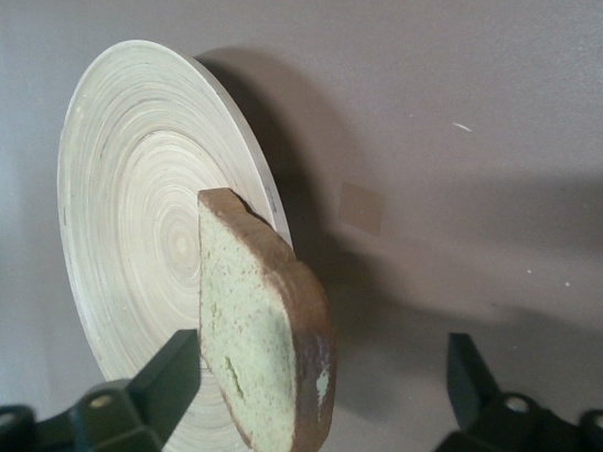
What horizontal direction, left or right, takes the bread seen at (259, 332) to the plate seen at (133, 200) in this picture?
Left
To be at the plate seen at (133, 200), must the bread seen at (259, 332) go farther from the camera or closer to it?
Farther
Is the bread seen at (259, 332) down or up from the plate seen at (133, 200), going by the image?
Down
